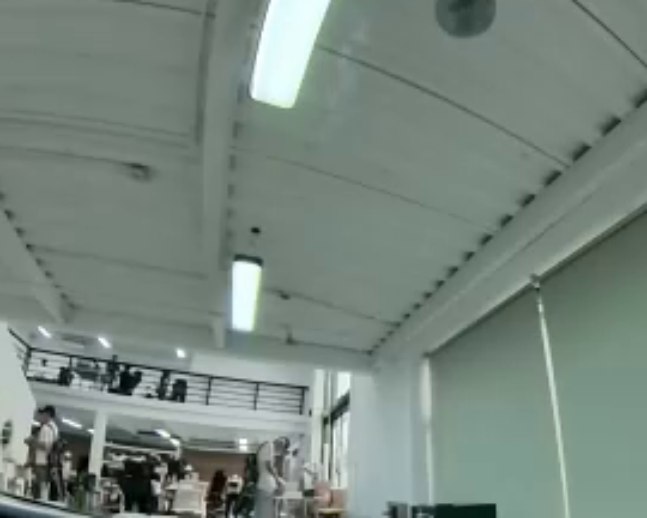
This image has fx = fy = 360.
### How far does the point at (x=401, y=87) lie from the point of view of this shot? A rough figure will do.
Estimated at 171cm.

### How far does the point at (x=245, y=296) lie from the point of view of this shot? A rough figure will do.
Estimated at 282cm.

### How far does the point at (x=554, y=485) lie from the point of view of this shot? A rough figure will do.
Estimated at 149cm.

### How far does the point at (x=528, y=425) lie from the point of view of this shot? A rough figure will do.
Estimated at 188cm.

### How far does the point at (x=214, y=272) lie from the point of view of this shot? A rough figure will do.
Estimated at 293cm.

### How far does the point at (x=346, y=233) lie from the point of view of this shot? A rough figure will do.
Estimated at 266cm.

